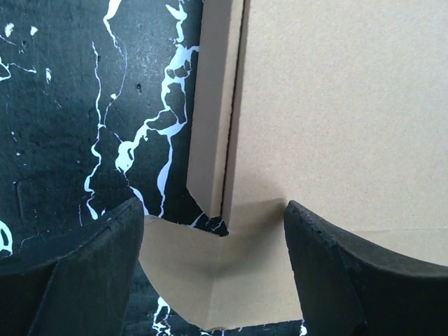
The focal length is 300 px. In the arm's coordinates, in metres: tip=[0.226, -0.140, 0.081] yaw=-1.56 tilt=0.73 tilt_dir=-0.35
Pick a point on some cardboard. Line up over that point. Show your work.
Cardboard: pixel (374, 133)
Spot straight below the gripper: (211, 206)
Error right in the picture: about 0.094 m
Error up in the picture: about 0.034 m
Picture right, in the arm's axes = (cos(yaw), sin(yaw)) = (cos(-1.56), sin(-1.56)) = (0.011, -1.000)
Picture up, in the arm's axes = (-sin(yaw), cos(yaw)) = (1.000, 0.011)
Move = error right * picture right + error up * picture up = 0.094 * (0.011, -1.000) + 0.034 * (1.000, 0.011) = (0.035, -0.094) m
Target = tip + move = (0.226, -0.140) + (0.035, -0.094) = (0.261, -0.234) m
Distance to move = sqrt(0.035^2 + (-0.094)^2) = 0.100 m
Lined up before the move (within 0.02 m)? 0.100 >= 0.02, so no
